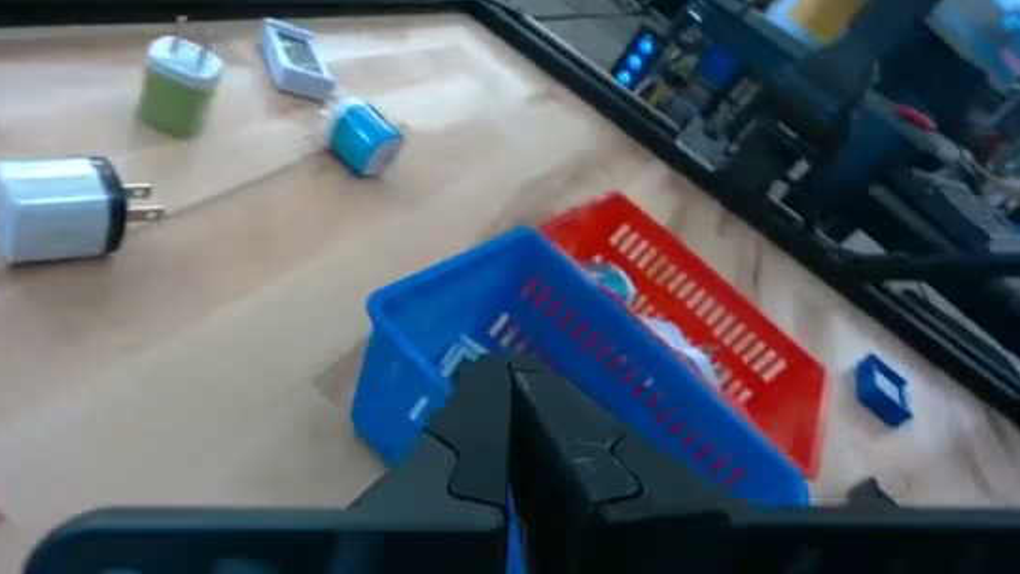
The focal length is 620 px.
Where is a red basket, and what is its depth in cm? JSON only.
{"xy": [771, 376], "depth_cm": 33.5}
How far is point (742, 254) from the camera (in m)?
0.567
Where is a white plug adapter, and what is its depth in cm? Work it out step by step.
Position in the image: (59, 209)
Opposite edges: (71, 157), (79, 255)
Apparent size = sqrt((79 - 71)**2 + (255 - 157)**2) = 98 px
Actual size ~ 3.3 cm
Depth = focal length * actual size / apparent size = 620 * 3.3 / 98 = 20.9 cm
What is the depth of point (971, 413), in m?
0.560
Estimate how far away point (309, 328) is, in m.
0.246
